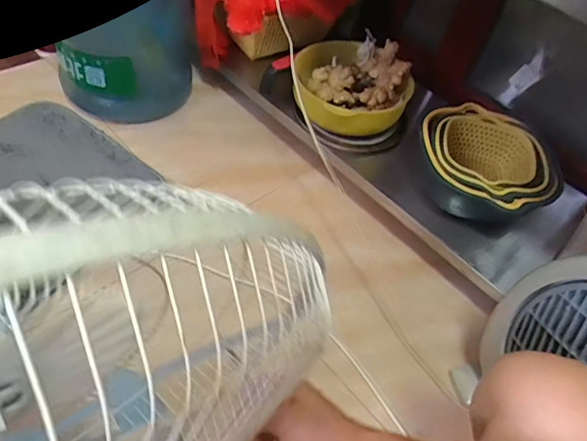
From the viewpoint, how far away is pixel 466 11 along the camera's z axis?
962mm

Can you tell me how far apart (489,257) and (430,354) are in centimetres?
19.2

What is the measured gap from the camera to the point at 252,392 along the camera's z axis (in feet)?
0.860

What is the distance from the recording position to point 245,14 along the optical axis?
33.29 inches

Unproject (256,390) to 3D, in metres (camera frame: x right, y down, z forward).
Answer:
(-0.021, 0.096, 0.263)

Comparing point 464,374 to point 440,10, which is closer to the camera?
point 464,374

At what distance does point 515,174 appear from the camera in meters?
0.830

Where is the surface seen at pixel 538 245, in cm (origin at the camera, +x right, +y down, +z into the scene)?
(41.6, 4.2, 78.5)

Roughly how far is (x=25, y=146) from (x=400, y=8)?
866 mm

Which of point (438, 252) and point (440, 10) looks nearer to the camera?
point (438, 252)

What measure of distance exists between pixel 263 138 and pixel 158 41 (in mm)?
275

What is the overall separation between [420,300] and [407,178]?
244 millimetres

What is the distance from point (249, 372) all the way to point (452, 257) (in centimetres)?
57.7

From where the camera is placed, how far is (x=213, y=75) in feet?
3.423

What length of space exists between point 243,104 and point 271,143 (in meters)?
0.121

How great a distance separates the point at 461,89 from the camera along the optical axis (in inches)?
43.16

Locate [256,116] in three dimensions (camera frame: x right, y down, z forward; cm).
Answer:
(-8.1, -22.7, 101.7)

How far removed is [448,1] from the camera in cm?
97.4

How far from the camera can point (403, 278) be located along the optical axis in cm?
81.6

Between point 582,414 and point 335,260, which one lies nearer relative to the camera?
point 582,414

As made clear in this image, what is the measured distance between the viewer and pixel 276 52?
3.161 ft

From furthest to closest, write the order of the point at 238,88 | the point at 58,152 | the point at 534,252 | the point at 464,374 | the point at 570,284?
the point at 238,88, the point at 58,152, the point at 534,252, the point at 464,374, the point at 570,284

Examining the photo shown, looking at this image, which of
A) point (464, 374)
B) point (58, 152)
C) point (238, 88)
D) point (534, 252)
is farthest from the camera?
point (238, 88)
